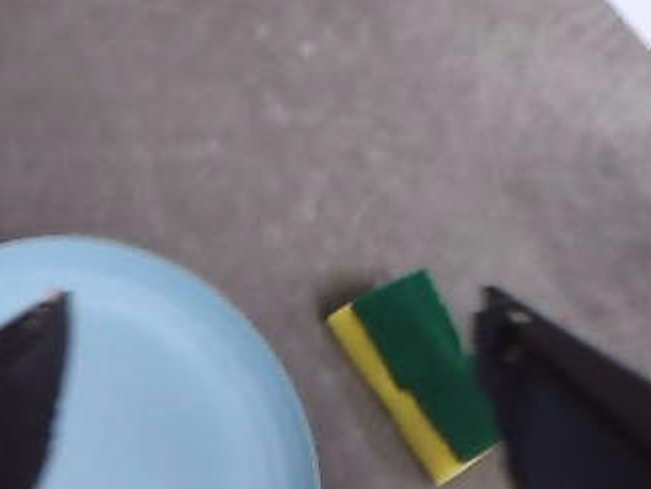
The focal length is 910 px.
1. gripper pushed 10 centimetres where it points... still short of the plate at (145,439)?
yes
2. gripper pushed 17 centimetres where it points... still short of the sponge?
yes
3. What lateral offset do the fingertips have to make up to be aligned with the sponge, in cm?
right by 7.7 centimetres
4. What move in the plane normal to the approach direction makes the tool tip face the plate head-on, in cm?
left by 5.7 centimetres, then down by 19.4 centimetres
